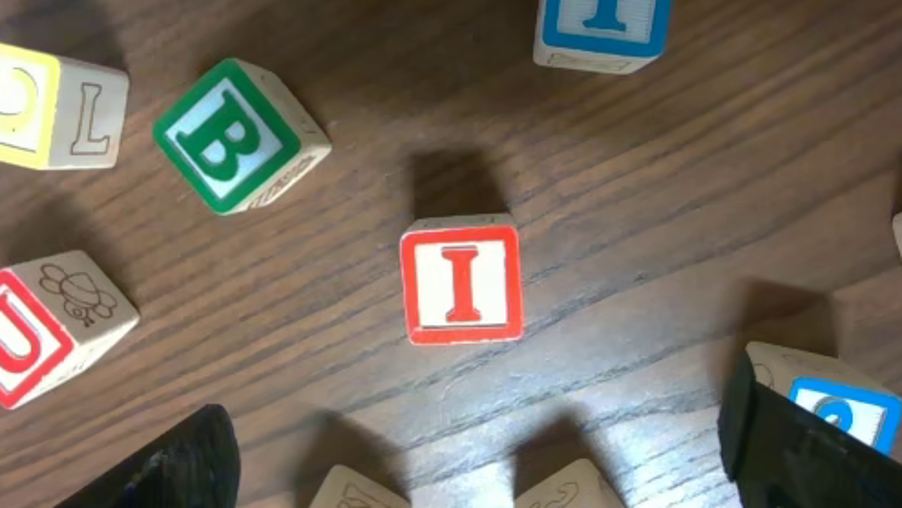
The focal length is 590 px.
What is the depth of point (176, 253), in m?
0.19
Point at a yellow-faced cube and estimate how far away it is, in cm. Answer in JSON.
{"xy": [31, 105], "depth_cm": 15.1}
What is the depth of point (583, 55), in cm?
15.0
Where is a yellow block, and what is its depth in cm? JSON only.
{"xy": [0, 83], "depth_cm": 15.0}
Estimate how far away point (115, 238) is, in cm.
18.7
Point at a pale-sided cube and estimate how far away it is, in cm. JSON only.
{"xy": [37, 326], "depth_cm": 16.0}
